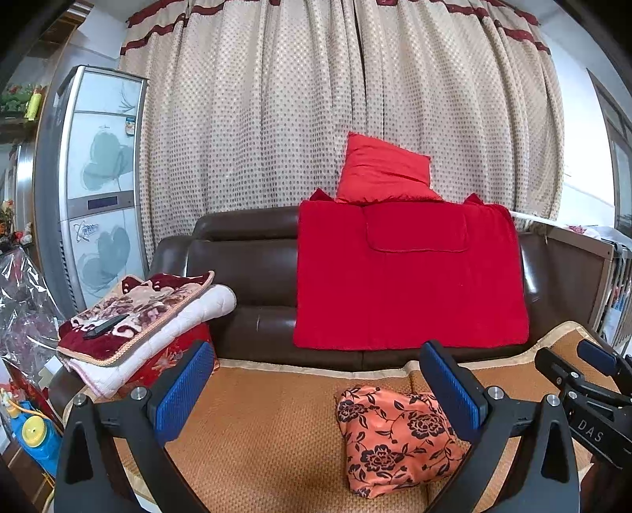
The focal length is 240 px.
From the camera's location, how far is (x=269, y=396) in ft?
1.790

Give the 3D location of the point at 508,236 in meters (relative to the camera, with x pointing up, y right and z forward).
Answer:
(0.133, 0.733, 0.694)

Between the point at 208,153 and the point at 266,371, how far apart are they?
949 mm

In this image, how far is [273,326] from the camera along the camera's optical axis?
0.715 meters

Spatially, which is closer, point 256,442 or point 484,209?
point 256,442

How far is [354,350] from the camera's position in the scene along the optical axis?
686 millimetres

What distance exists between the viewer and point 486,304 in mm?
650

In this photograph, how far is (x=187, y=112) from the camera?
86.7 centimetres

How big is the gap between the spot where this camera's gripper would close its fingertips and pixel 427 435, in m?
0.402

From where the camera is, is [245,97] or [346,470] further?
[245,97]

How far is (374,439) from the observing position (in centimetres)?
35.7

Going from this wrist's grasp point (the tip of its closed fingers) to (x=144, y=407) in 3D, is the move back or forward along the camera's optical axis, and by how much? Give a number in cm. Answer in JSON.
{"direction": "back", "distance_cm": 7.0}

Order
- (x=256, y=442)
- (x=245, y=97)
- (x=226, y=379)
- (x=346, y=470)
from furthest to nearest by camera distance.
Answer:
(x=245, y=97) → (x=226, y=379) → (x=256, y=442) → (x=346, y=470)

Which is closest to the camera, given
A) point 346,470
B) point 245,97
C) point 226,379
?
point 346,470

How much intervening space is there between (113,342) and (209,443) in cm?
28.4

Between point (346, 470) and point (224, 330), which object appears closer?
point (346, 470)

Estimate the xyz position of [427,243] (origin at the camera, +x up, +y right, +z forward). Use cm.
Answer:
(9.0, 36.7, 72.8)

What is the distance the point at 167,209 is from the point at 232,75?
73.8 centimetres

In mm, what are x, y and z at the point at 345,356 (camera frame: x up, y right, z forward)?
(-255, 92, 692)

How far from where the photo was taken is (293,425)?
1.486 feet

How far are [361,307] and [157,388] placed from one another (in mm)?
672

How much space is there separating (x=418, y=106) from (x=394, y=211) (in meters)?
0.624

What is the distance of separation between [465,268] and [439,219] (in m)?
0.187

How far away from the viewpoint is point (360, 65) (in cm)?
79.8

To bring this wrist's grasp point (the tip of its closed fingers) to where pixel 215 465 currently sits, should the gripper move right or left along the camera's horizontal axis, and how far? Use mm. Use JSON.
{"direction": "left", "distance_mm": 192}

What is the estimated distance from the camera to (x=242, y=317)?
73.6 cm

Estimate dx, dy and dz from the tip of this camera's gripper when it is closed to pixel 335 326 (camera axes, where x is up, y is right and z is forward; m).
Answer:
(-0.126, 0.063, 0.570)
